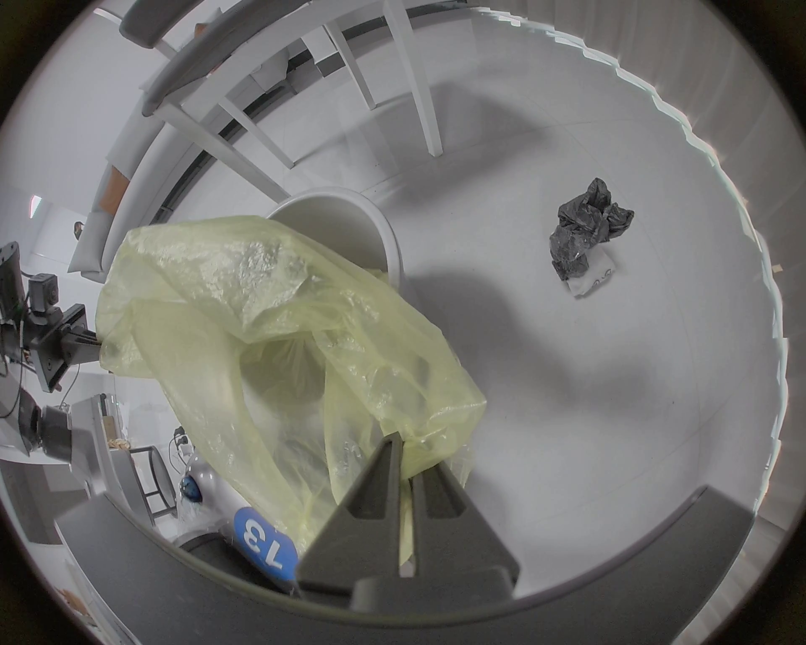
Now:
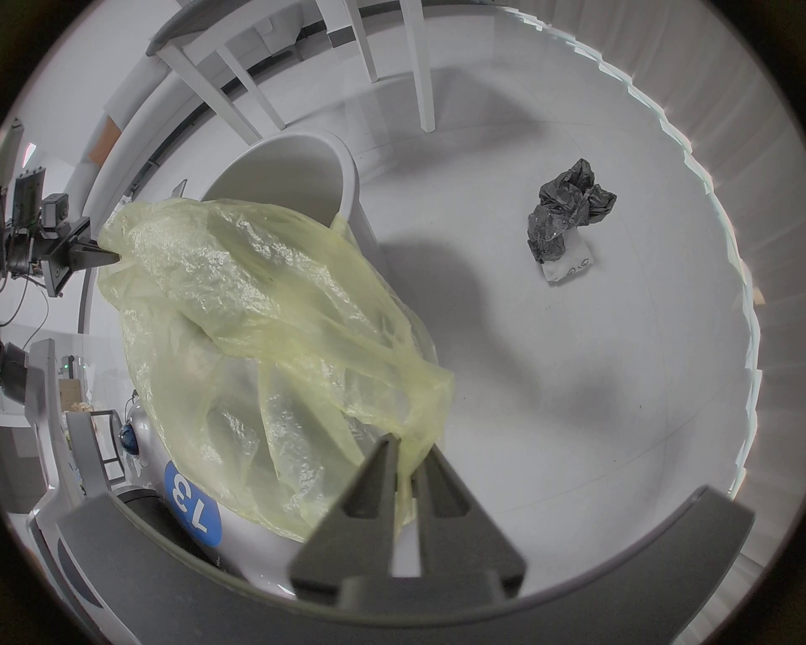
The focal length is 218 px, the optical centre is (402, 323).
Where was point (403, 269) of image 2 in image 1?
[434, 300]
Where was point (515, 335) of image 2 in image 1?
[548, 351]
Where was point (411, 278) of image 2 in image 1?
[443, 308]
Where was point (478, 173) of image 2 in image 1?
[492, 193]
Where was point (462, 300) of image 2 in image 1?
[494, 324]
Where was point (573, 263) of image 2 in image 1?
[597, 275]
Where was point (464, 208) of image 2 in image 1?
[484, 232]
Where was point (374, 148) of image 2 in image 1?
[386, 179]
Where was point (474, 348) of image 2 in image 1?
[511, 369]
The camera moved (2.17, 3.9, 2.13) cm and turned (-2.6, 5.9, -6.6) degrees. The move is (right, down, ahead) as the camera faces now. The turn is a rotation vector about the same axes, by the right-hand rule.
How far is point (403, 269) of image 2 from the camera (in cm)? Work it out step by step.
In image 1: (434, 300)
Lens distortion: small
With the camera's turn undone = (434, 300) rotated by (2.6, -5.9, 6.6) degrees = (414, 293)
Parallax in y = 293 − 269 = 24 px
Pixels from centre = 293 − 323 = -30 px
Depth = (focal length × move down − pixels from centre × move ahead) ÷ parallax = (218 × 3.9 − (-30) × 2.13) ÷ 24 = (850.2 − (-63.9)) ÷ 24 = 914.1 ÷ 24 = 38.1 cm
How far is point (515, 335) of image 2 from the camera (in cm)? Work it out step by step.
In image 1: (548, 351)
Lens distortion: too large to triangulate
Estimated depth ≈ 33.1 cm
